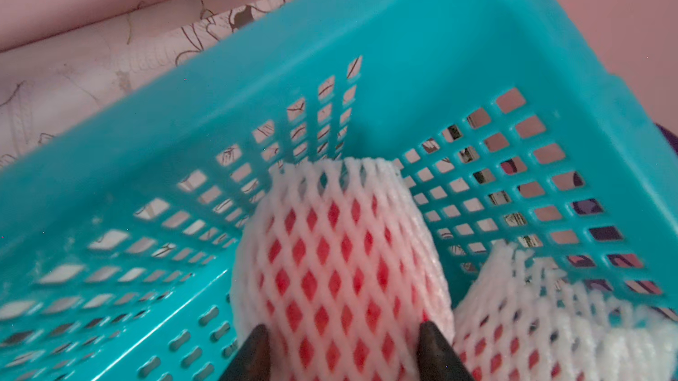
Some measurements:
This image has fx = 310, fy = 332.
Is the gripper going to be short of the teal perforated plastic basket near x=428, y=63 even after moving 1.2 inches in the direction it points? (yes/no) Answer: yes
what's the side-to-side gap from the fingers to the teal perforated plastic basket
(in inches) Answer: That's 1.1 inches right.
What's the end-effector-frame vertical offset between the gripper's line and the teal perforated plastic basket? (in inches) Answer: Moving 2.8 inches up aligns it.
